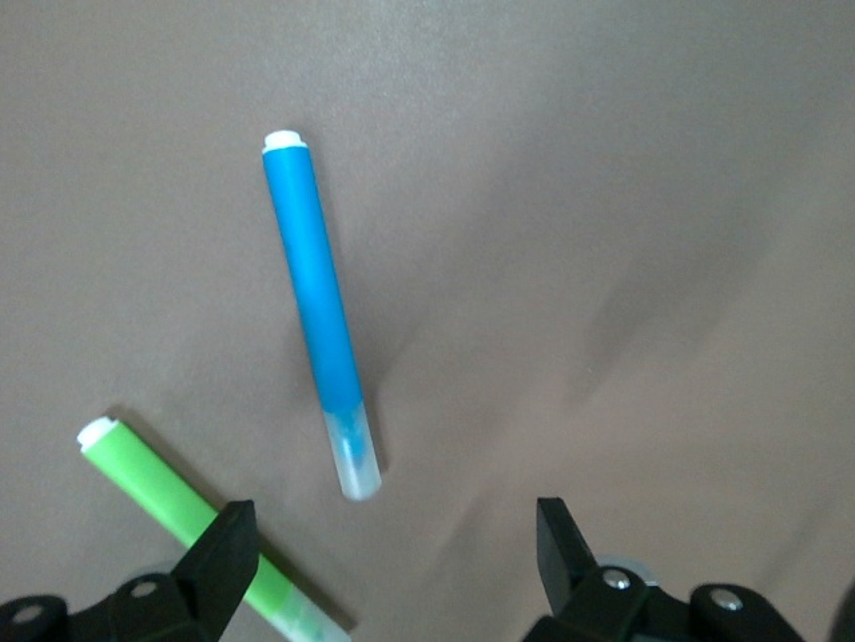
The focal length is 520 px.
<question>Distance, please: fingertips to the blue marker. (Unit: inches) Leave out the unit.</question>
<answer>2.7</answer>
